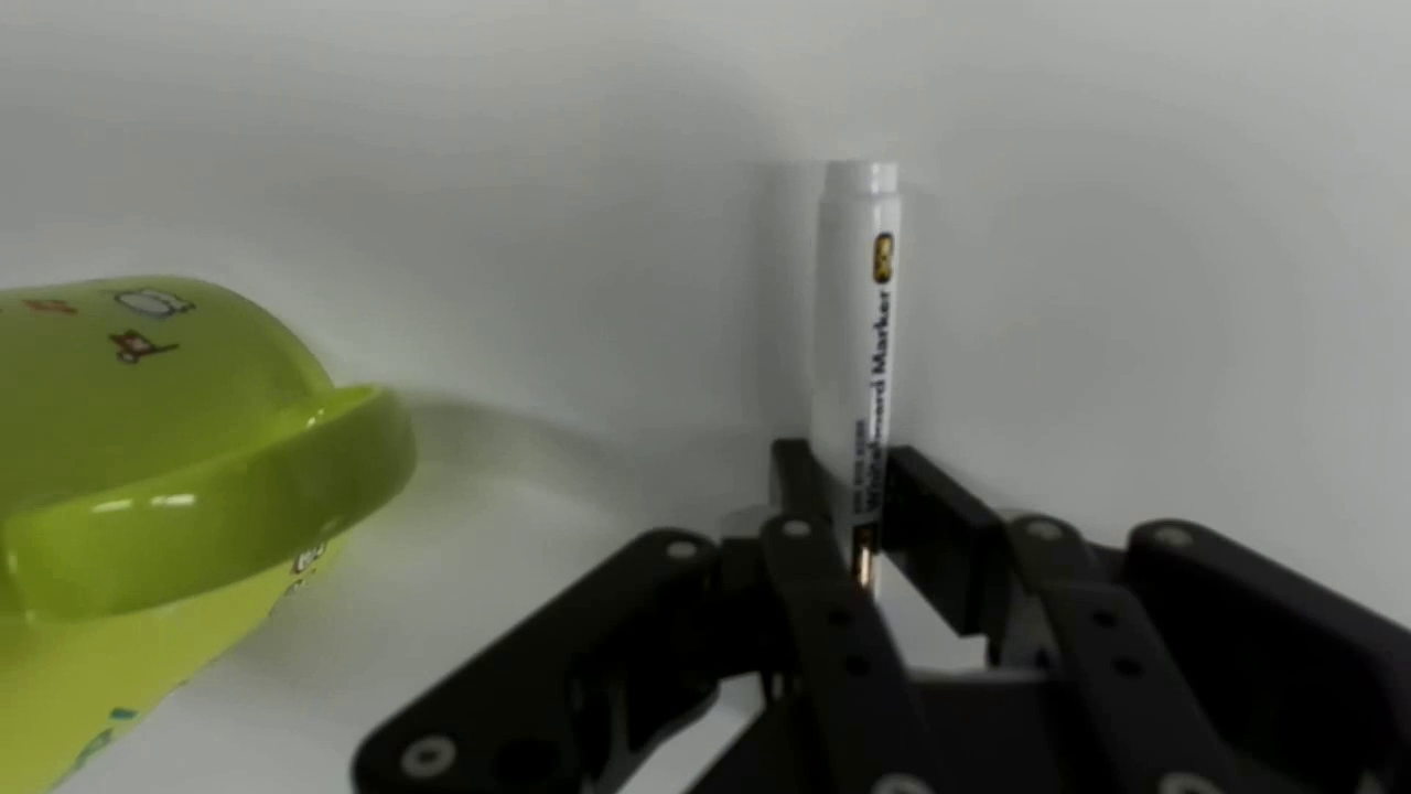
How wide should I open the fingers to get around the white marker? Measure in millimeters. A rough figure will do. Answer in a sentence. That'd be about 15 millimetres.
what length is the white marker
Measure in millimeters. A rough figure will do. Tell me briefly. Probably 72 millimetres.
